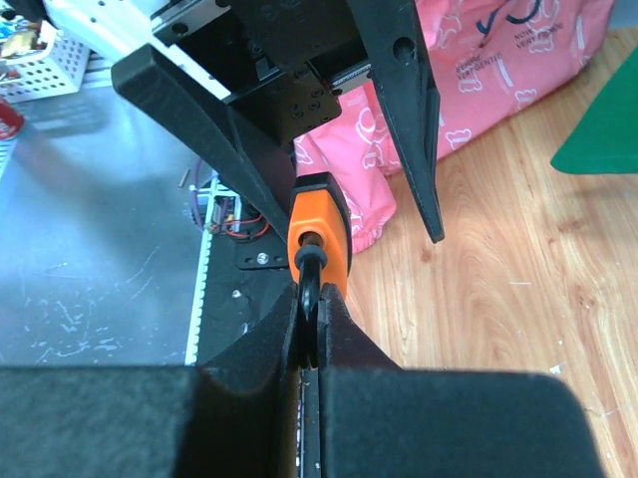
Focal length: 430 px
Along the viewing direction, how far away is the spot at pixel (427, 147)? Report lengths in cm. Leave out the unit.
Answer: 17.5
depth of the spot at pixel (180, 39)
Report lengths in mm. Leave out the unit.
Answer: 165
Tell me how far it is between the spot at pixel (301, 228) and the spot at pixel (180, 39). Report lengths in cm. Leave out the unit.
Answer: 8.9
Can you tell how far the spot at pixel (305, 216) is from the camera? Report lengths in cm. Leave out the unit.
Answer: 15.2
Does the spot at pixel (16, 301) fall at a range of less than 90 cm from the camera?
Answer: Yes
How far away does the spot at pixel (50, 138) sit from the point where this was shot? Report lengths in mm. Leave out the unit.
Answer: 681
